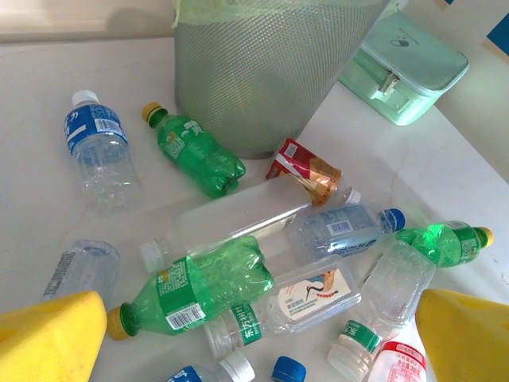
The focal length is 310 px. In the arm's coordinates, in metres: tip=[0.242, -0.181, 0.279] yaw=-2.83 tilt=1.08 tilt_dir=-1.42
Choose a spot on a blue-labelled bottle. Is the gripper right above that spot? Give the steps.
Blue-labelled bottle: pixel (343, 231)
Going straight down, the gripper lands at: (190, 371)
Gap right in the picture ≈ 0.163 m
Gap up in the picture ≈ 0.147 m
Picture right, in the arm's axes = (cos(yaw), sin(yaw)) = (cos(-2.83), sin(-2.83)) = (-0.952, -0.307)
Picture up, in the arm's axes = (-sin(yaw), cos(yaw)) = (0.307, -0.952)
Move = gap right × picture right + gap up × picture up = 0.163 × (-0.952, -0.307) + 0.147 × (0.307, -0.952) = (-0.110, -0.190) m
Target = tip + move = (0.242, -0.181) + (-0.110, -0.190) = (0.132, -0.371) m
Length of the move = √((-0.110)² + (-0.190)²) = 0.220 m
Lined up (within 0.02 m)? 0.220 ≥ 0.02, so no
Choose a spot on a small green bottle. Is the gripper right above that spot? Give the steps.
Small green bottle: pixel (451, 243)
Going straight down, the gripper lands at: (190, 371)
Gap right in the picture ≈ 0.318 m
Gap up in the picture ≈ 0.149 m
Picture right, in the arm's axes = (cos(yaw), sin(yaw)) = (cos(-2.83), sin(-2.83)) = (-0.952, -0.307)
Picture up, in the arm's axes = (-sin(yaw), cos(yaw)) = (0.307, -0.952)
Move = gap right × picture right + gap up × picture up = 0.318 × (-0.952, -0.307) + 0.149 × (0.307, -0.952) = (-0.257, -0.239) m
Target = tip + move = (0.242, -0.181) + (-0.257, -0.239) = (-0.015, -0.420) m
Length of the move = √((-0.257)² + (-0.239)²) = 0.351 m
Lined up (within 0.02 m)? 0.351 ≥ 0.02, so no
